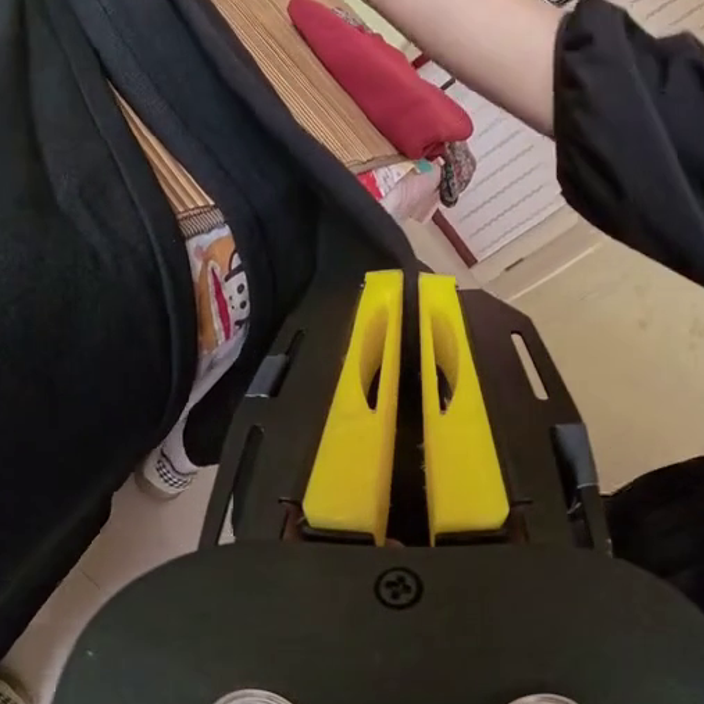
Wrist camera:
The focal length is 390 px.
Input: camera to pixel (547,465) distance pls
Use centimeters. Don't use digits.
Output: seven centimetres
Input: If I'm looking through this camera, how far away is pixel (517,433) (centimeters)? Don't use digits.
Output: seven centimetres
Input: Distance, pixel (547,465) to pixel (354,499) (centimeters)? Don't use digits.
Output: four centimetres
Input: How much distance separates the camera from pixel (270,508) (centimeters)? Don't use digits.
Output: seven centimetres
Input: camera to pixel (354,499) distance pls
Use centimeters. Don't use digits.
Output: seven centimetres
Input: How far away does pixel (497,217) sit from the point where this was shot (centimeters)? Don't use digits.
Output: two hundred fourteen centimetres
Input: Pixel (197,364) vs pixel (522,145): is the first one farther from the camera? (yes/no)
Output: no
